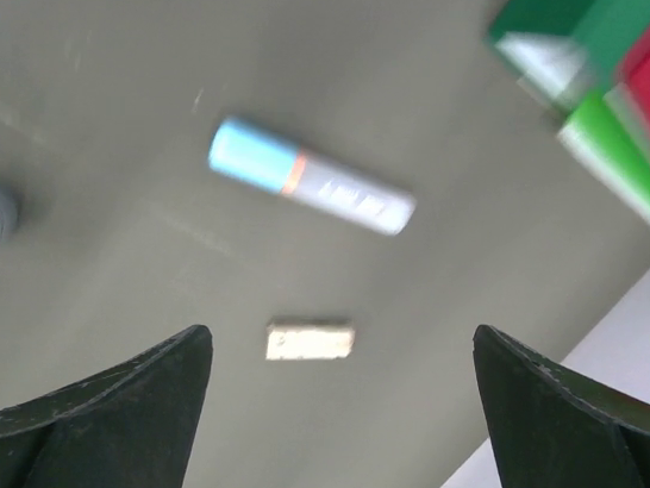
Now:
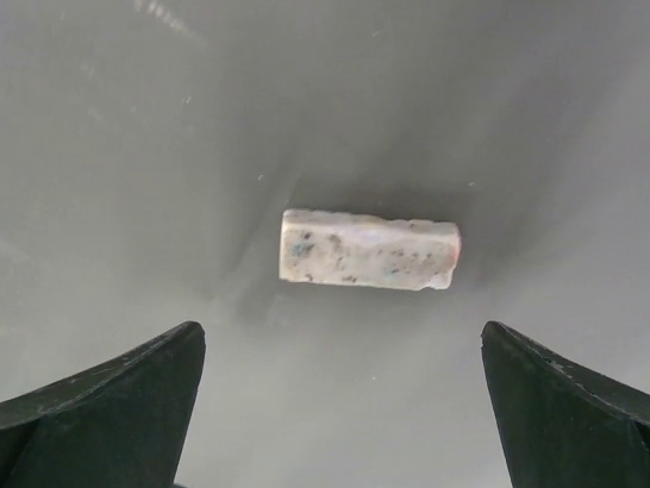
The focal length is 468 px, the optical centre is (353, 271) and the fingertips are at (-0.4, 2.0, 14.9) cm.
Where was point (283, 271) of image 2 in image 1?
[268, 355]
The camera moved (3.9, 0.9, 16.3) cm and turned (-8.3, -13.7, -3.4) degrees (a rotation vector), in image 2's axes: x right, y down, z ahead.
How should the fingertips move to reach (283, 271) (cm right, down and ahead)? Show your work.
In image 1: (268, 355)
Lens distortion: small
With the camera's turn undone = (268, 355) rotated by (8.3, 13.7, 3.4) degrees = (379, 284)
Parallax in x = 379 − 283 = 96 px
Pixels from centre = 379 − 353 = 26 px
Depth = (focal length × move right − pixels from centre × move ahead) ÷ parallax = (468 × 3.9 − 26 × 16.3) ÷ 96 = (1825.2 − 423.8) ÷ 96 = 1401.4 ÷ 96 = 14.6 cm
Right of the camera = (x − centre x) × depth ÷ focal length = (283 − 353) × 14.6 ÷ 468 = -2.2 cm
Down from the camera = (y − centre y) × depth ÷ focal length = (271 − 271) × 14.6 ÷ 468 = 0.0 cm
Offset = (right, down, depth) − fingertips = (-2.2, 0.0, 14.6) − (-0.4, 2.0, 14.9) = (-1.8, -2.0, -0.3) cm
Would closing now pinch that exact spot? maybe
